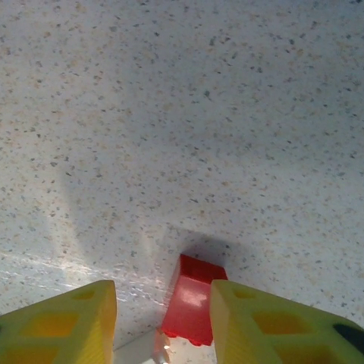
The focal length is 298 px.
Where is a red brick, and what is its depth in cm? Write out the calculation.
Location: (195, 299)
Edge pixels: (185, 338), (206, 261)
Span in the image = √((206 − 185)² + (338 − 261)²) = 80 px
Real span ≈ 4.7 cm
Distance = focal length × real span ÷ span in the image = 298 × 4.7 ÷ 80 = 17.5 cm
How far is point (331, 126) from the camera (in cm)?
18.4
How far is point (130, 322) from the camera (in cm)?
21.0
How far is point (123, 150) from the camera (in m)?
0.20
